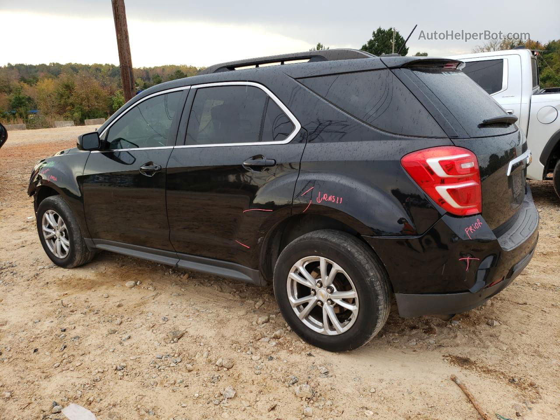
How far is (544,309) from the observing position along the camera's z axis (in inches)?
131

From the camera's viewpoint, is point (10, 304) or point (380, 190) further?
point (10, 304)

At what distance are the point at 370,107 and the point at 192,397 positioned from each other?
1.97 metres

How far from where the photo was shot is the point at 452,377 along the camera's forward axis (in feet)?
8.48

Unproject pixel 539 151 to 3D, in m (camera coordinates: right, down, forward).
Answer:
(3.48, -0.79, 5.95)

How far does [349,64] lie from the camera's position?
2752 mm

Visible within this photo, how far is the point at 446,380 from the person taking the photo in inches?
101

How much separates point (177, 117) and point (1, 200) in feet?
20.4

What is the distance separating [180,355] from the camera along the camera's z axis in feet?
9.75

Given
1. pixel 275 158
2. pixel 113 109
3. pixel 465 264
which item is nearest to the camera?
pixel 465 264

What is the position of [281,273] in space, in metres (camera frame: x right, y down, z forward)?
(0.01, 0.42, 2.92)

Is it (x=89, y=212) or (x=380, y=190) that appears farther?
(x=89, y=212)

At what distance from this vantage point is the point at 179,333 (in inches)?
127

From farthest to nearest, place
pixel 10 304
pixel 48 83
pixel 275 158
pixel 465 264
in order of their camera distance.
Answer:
pixel 48 83 > pixel 10 304 > pixel 275 158 > pixel 465 264

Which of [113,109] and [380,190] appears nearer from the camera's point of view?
[380,190]

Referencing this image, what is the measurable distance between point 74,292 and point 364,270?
2.84m

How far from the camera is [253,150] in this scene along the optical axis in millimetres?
3027

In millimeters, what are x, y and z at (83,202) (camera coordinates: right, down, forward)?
(-1858, -68, 4203)

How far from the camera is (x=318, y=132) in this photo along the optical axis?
109 inches

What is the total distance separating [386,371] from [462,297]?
2.20 ft

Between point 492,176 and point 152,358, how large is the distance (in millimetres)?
2395

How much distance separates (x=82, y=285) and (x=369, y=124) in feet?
10.3

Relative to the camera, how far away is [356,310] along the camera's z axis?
8.68 feet
